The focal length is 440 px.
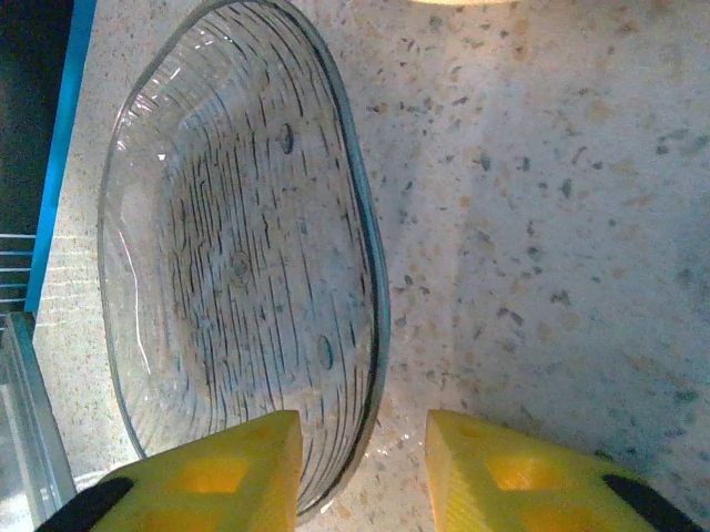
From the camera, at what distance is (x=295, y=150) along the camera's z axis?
127 mm

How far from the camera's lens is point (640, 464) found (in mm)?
71

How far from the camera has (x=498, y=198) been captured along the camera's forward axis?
0.086 m

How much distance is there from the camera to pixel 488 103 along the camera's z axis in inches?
3.43

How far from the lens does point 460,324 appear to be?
9.3 cm

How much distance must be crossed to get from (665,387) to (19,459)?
0.488m

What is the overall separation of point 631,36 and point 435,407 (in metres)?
0.079

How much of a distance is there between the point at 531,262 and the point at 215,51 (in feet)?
0.432

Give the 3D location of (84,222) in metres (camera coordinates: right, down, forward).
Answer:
(-0.161, -0.029, 0.254)

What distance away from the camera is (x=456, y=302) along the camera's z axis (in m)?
0.093

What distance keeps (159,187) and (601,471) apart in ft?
0.605

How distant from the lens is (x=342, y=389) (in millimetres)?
117

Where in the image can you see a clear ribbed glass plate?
(239, 266)

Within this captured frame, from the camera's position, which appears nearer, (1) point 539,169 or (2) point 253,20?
(1) point 539,169

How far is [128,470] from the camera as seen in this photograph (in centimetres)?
6.6

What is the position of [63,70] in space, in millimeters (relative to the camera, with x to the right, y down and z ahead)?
(-211, -144, 310)

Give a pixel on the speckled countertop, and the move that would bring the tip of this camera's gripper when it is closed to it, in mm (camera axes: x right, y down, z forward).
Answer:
(554, 222), offset (35, -43, -14)

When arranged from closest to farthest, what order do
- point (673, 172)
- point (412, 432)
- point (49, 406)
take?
point (673, 172)
point (412, 432)
point (49, 406)
